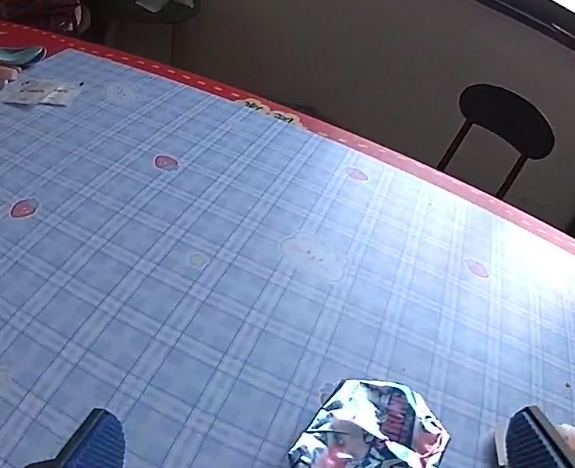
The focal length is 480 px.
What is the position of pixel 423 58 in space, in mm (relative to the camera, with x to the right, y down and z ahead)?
(375, -504, 1260)

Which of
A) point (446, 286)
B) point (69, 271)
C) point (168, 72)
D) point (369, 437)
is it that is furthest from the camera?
point (168, 72)

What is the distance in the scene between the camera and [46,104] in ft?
1.762

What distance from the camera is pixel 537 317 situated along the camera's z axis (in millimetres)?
459

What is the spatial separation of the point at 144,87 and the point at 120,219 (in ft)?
0.917

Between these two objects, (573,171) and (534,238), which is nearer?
(534,238)

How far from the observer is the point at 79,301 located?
13.42 inches

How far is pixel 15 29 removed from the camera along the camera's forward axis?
710 mm

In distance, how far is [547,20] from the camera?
1.194m

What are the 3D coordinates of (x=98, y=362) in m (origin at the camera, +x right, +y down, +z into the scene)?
(-0.132, 0.086, 0.306)

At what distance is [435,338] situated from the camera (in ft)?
1.319

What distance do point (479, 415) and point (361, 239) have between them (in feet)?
0.691

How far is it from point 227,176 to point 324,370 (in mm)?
244

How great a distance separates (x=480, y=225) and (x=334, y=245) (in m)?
0.221

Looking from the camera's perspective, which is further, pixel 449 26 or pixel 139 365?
pixel 449 26

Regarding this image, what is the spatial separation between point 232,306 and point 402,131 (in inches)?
45.93

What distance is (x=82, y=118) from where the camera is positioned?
0.531 meters

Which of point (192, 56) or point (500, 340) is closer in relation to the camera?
point (500, 340)

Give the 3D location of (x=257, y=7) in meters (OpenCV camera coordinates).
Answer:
(-0.092, -0.646, 1.261)

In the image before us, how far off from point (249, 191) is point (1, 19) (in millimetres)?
689

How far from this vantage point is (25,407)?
26.5 cm

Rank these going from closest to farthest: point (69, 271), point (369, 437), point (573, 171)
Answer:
1. point (369, 437)
2. point (69, 271)
3. point (573, 171)

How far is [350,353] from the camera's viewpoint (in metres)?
0.368
